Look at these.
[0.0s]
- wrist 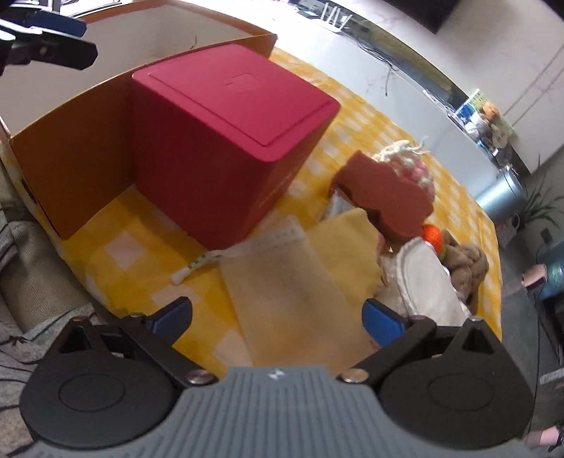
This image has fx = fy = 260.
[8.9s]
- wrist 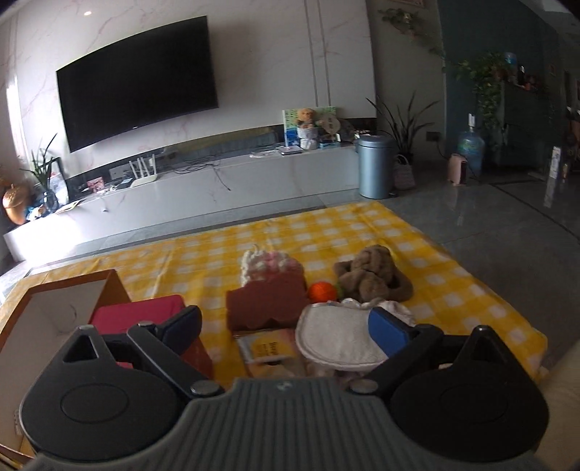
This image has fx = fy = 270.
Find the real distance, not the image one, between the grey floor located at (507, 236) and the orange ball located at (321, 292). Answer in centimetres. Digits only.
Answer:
144.9
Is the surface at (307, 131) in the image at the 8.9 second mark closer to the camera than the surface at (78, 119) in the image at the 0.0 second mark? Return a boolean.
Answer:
false
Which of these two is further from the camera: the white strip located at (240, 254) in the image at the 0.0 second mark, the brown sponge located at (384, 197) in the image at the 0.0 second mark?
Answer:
brown sponge
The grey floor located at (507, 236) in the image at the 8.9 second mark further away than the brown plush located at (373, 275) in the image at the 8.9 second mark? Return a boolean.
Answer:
true
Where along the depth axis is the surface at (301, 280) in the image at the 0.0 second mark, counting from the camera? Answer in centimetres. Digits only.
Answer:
22.0
